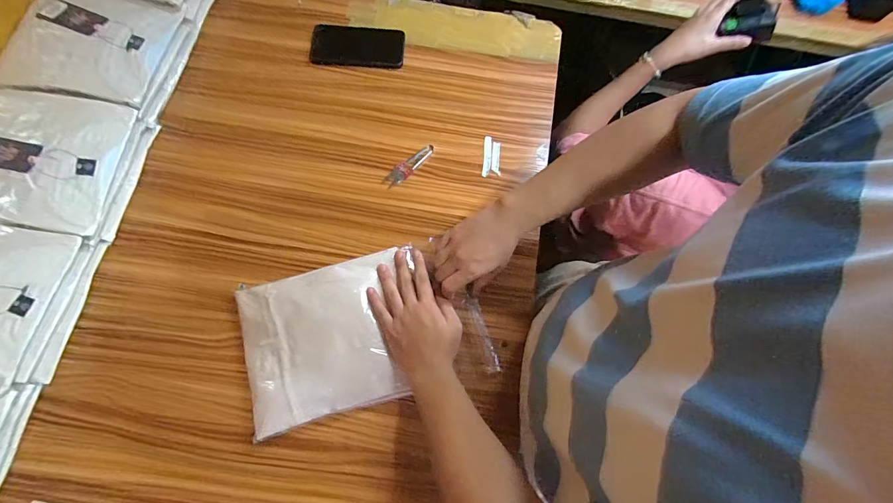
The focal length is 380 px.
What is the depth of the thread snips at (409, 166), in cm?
64.7
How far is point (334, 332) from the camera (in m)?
0.535
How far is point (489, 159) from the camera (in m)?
0.656
